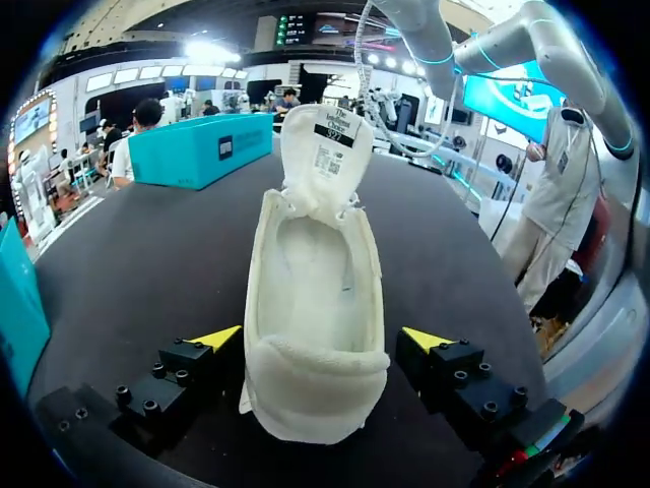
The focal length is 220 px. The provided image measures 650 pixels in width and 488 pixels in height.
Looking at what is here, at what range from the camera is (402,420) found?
12.4 cm

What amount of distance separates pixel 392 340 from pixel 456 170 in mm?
5137

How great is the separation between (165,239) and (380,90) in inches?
130.08

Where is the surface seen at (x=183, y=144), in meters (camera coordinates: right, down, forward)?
(-0.282, -0.210, 0.330)

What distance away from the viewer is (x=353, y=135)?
0.142 meters

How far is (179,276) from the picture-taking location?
0.213 m

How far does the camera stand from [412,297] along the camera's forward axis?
0.770 feet

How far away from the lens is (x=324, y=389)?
0.227 feet

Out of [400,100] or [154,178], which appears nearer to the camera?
[154,178]

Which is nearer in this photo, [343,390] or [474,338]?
[343,390]

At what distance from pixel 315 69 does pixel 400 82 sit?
2.320m

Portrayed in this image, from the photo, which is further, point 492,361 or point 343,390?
point 492,361

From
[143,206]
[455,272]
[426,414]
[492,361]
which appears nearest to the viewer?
[426,414]

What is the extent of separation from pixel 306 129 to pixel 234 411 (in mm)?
226

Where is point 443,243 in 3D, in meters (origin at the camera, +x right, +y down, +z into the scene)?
(0.213, -0.009, 0.340)

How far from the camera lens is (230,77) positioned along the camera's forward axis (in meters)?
4.357

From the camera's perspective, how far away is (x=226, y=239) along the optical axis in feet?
0.914

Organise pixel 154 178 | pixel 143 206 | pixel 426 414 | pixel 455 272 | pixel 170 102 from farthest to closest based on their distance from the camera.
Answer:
pixel 170 102 > pixel 154 178 > pixel 143 206 > pixel 455 272 > pixel 426 414

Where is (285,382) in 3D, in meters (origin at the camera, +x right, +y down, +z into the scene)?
(-0.014, 0.051, 0.070)

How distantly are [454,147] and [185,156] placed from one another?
4.852 metres

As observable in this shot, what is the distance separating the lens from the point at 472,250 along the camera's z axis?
0.336m

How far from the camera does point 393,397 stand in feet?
0.464

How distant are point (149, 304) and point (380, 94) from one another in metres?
3.381
